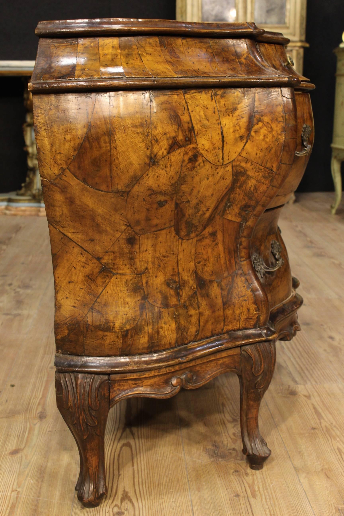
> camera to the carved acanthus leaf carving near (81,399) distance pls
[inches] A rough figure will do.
54
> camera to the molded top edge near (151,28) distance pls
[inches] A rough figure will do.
51
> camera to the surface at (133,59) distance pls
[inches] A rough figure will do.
51
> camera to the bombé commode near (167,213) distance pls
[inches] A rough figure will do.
53
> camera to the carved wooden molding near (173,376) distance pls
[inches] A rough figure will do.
56
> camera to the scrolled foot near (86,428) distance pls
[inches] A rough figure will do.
55
